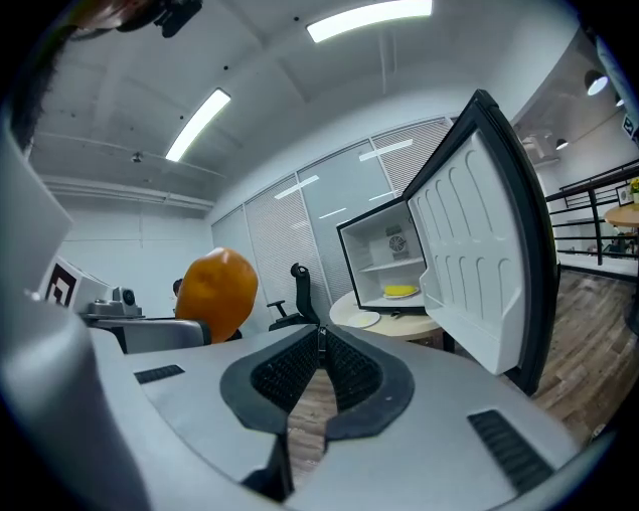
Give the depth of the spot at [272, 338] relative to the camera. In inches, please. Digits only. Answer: 3.3
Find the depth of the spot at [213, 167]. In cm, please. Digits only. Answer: 268.4
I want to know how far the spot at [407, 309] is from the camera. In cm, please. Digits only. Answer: 56.9
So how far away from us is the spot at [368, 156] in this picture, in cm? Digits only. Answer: 159.4
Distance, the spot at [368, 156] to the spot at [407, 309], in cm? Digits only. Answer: 177.2
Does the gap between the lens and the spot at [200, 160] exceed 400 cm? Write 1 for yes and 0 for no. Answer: 0
